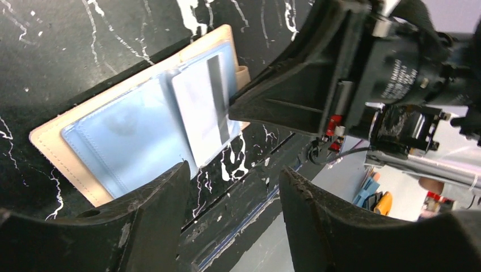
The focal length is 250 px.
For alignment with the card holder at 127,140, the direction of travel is left.
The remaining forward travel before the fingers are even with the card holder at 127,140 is 0.024 m.
